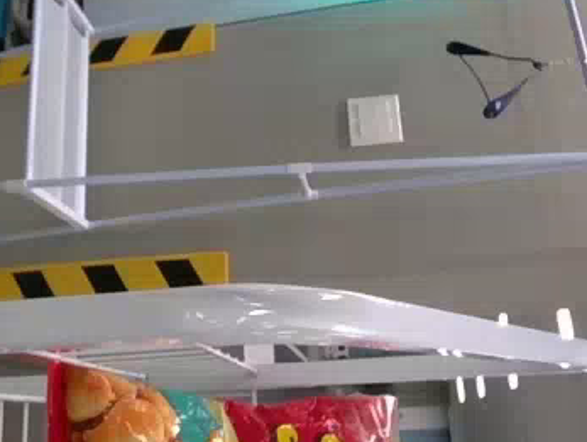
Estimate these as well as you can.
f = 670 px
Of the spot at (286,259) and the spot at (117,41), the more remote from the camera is the spot at (117,41).
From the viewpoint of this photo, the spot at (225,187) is 1.58 m away.
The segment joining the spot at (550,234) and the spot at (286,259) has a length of 0.56 m.
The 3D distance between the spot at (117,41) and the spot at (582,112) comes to 1.15 m.
